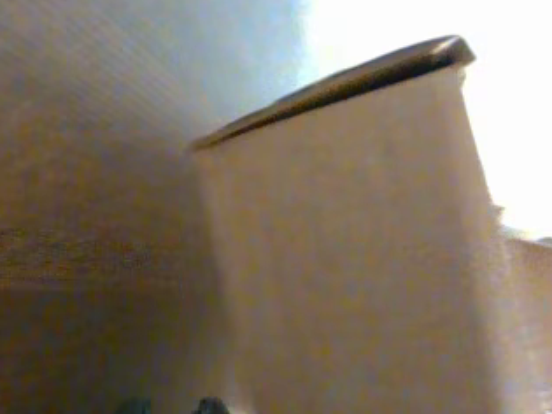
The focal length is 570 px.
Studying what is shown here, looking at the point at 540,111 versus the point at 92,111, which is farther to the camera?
the point at 540,111

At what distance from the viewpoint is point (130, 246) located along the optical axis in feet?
0.515

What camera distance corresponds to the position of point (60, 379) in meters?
0.137

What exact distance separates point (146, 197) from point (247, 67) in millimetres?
74

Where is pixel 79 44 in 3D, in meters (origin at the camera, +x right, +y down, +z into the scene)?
(-0.042, -0.035, 0.117)

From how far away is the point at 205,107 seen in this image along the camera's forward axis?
0.183 metres

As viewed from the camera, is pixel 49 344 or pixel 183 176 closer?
pixel 49 344

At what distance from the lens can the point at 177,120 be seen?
0.547 feet

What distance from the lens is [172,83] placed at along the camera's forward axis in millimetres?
159

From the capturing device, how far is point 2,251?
10.7cm

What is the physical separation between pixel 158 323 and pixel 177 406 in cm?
5.1

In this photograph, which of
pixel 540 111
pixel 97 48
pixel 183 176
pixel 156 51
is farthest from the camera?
pixel 540 111

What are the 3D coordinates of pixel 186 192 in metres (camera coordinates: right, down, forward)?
(-0.029, -0.005, 0.184)

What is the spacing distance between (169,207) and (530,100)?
287 millimetres

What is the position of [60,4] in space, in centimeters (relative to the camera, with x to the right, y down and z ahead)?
(-4.2, -4.0, 10.8)

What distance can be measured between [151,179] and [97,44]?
0.154 feet

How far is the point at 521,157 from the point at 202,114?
15.01 inches

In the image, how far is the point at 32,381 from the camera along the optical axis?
12.6cm

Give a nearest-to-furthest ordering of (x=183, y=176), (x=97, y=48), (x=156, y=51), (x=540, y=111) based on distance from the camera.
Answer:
(x=97, y=48) < (x=156, y=51) < (x=183, y=176) < (x=540, y=111)

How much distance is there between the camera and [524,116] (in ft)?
1.341

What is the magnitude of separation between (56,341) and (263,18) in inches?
5.44

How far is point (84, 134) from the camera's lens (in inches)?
4.92
